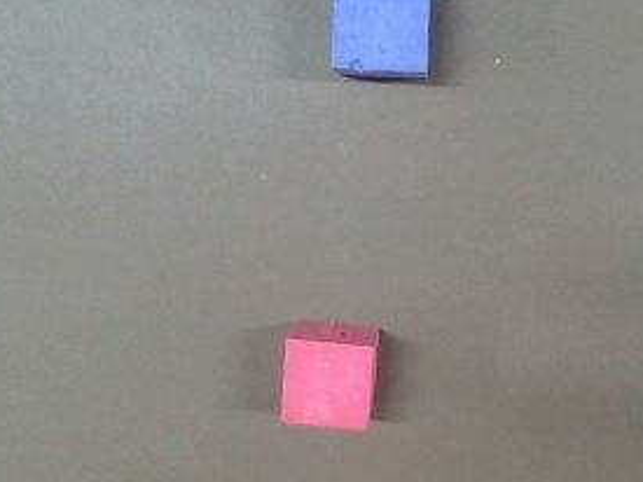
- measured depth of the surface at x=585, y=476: 65.3 cm
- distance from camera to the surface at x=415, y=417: 66.2 cm
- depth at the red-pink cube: 60.6 cm
